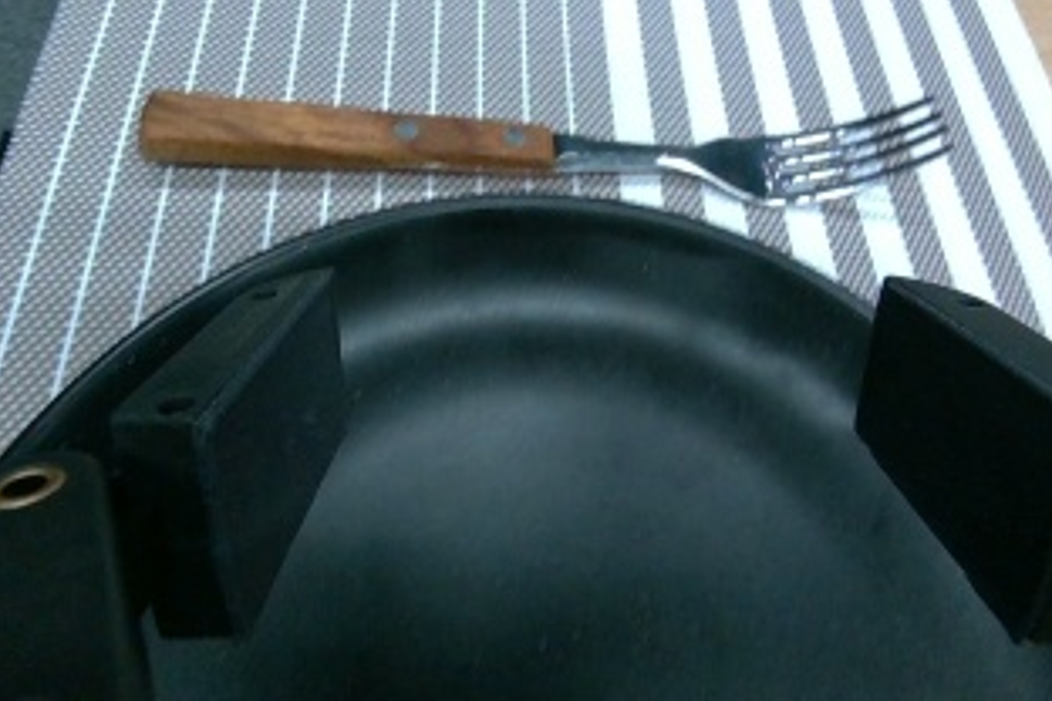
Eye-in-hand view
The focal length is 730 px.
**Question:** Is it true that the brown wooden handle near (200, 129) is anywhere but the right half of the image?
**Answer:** yes

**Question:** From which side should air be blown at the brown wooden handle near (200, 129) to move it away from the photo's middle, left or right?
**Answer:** right

